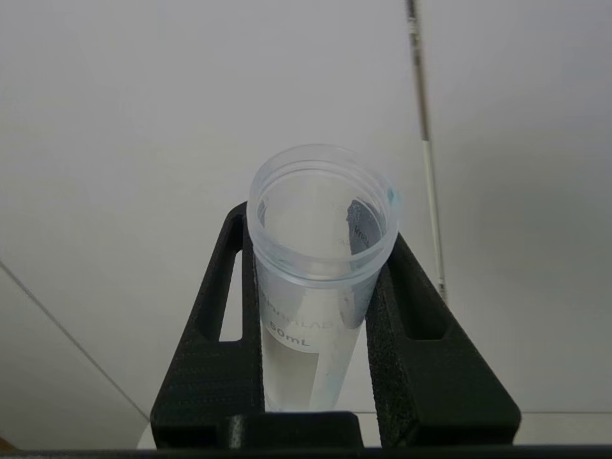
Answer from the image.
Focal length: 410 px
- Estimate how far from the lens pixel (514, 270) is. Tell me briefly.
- Roughly 32.3 cm from the viewpoint.
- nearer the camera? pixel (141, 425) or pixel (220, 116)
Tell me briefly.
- Pixel (220, 116) is nearer.
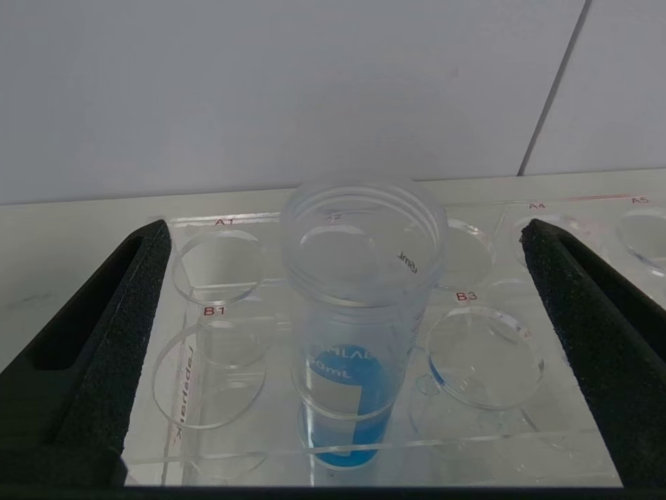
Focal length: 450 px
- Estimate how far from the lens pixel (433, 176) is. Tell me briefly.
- Roughly 28.1 cm from the viewpoint.
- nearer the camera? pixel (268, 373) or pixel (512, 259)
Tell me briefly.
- Pixel (268, 373) is nearer.
